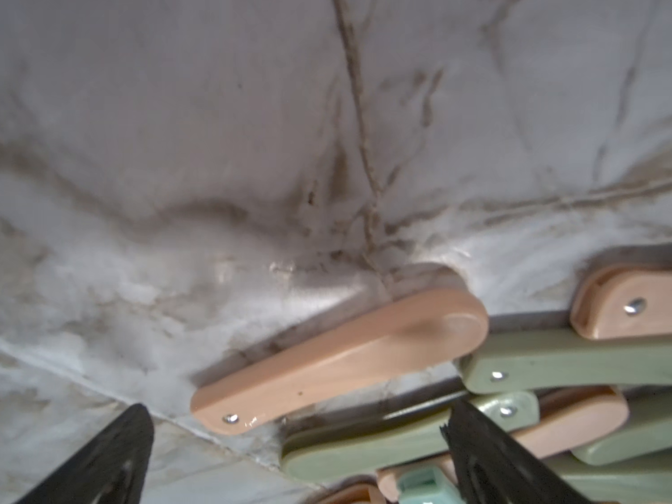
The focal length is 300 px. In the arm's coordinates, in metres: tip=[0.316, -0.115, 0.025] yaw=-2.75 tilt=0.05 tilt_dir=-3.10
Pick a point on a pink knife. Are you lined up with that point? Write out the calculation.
Pink knife: at (340, 362)
Spot straight below the gripper: (298, 400)
Error right in the picture: about 0.013 m
Error up in the picture: about 0.016 m
Picture right, in the arm's axes = (cos(yaw), sin(yaw)) = (cos(-2.75), sin(-2.75)) = (-0.924, -0.382)
Picture up, in the arm's axes = (-sin(yaw), cos(yaw)) = (0.382, -0.924)
Move = error right * picture right + error up * picture up = 0.013 * (-0.924, -0.382) + 0.016 * (0.382, -0.924) = (-0.006, -0.020) m
Target = tip + move = (0.316, -0.115) + (-0.006, -0.020) = (0.310, -0.135) m
Distance to move = sqrt((-0.006)^2 + (-0.020)^2) = 0.021 m
Lined up (within 0.02 m)? 0.021 >= 0.02, so no
